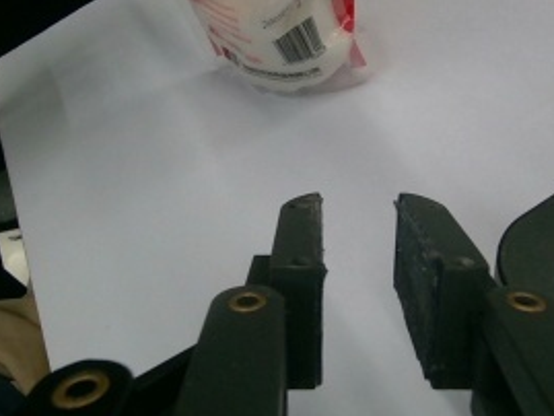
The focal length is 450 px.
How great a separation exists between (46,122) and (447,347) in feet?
1.208

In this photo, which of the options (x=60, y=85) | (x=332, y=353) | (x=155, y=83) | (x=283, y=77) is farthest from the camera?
(x=60, y=85)

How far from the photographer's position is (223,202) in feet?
0.863

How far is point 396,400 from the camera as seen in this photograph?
0.581ft

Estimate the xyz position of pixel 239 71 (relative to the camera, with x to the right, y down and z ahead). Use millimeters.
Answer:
(-22, -85, 283)

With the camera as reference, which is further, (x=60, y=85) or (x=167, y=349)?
(x=60, y=85)

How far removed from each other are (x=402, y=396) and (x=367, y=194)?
0.100 m

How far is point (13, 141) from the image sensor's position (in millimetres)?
371

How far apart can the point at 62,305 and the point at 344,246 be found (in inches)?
6.60

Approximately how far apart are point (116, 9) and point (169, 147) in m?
0.194

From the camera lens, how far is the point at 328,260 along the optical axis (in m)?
0.220

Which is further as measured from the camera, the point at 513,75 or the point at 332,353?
the point at 513,75

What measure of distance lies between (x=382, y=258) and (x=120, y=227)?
0.162m

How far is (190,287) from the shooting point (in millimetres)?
243

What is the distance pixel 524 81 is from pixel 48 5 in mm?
449

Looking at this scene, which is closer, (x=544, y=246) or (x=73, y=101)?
(x=544, y=246)

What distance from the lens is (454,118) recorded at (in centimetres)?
23.6

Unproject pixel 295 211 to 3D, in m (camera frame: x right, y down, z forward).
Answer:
(0.004, 0.001, 0.101)

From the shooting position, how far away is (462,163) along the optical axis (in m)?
0.220

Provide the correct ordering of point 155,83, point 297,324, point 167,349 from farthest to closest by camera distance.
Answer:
1. point 155,83
2. point 167,349
3. point 297,324

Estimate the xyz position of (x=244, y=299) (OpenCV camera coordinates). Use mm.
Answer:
(-5, 15, 73)

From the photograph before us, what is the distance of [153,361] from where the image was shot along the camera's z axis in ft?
0.751

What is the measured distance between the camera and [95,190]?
308mm
